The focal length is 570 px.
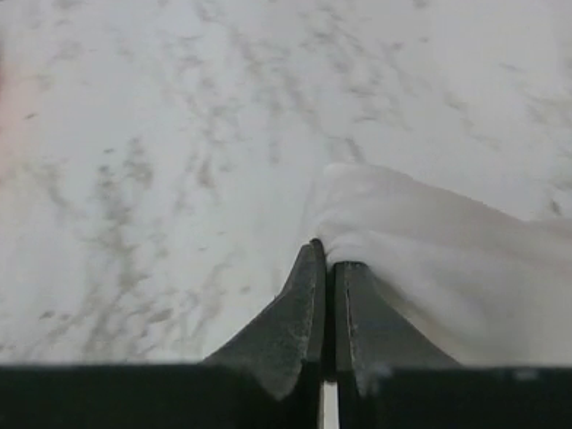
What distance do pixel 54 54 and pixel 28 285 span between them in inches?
10.41

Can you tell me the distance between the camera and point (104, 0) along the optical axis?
2.181 ft

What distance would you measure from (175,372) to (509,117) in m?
0.476

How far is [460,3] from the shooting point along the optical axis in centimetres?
50.1

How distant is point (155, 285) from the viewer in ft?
1.797

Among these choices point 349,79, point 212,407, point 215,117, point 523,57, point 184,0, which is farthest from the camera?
point 184,0

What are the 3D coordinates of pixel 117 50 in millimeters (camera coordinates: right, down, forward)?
(-185, -182, 638)

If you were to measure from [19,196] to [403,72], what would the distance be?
0.425 m

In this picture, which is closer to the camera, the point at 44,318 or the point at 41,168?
the point at 44,318

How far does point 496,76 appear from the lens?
18.61 inches

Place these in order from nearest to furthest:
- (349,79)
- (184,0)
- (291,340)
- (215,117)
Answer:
(291,340) < (349,79) < (215,117) < (184,0)

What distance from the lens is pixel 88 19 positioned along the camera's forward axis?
0.665m

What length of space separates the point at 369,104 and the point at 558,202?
184 mm

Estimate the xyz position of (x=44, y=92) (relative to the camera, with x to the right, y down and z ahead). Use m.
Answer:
(-0.271, -0.138, 0.661)

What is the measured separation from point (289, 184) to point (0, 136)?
36.2 cm

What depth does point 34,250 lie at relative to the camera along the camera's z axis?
2.001ft

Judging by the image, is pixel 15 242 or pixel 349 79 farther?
pixel 15 242

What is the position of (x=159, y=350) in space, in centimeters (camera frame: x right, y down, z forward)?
(-11.1, 12.1, 52.9)

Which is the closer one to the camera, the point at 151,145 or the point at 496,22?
the point at 496,22

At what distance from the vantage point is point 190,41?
604mm

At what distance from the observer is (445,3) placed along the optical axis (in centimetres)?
50.6

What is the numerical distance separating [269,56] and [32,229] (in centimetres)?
30.4

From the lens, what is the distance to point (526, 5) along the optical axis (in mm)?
478
